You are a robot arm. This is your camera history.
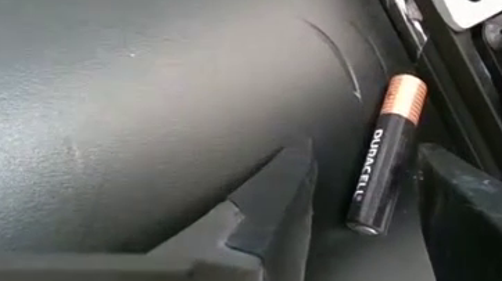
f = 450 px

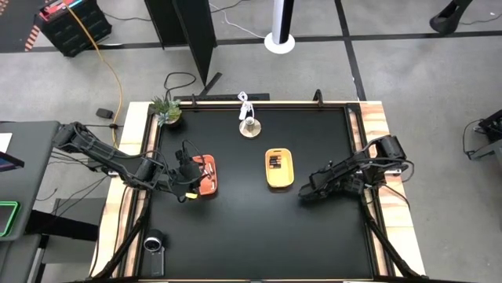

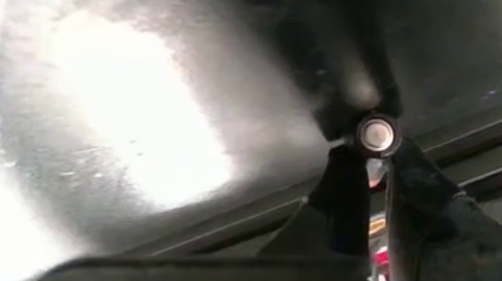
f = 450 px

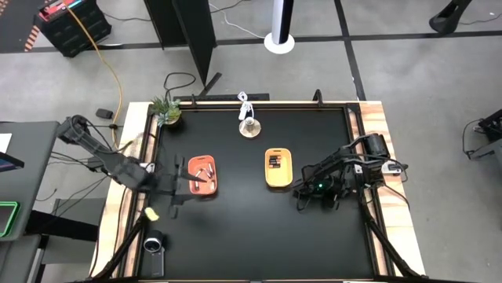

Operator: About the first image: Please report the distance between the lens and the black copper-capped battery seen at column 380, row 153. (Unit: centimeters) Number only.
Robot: 10.7
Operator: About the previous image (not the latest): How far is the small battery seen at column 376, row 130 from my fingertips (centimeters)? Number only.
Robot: 1.0
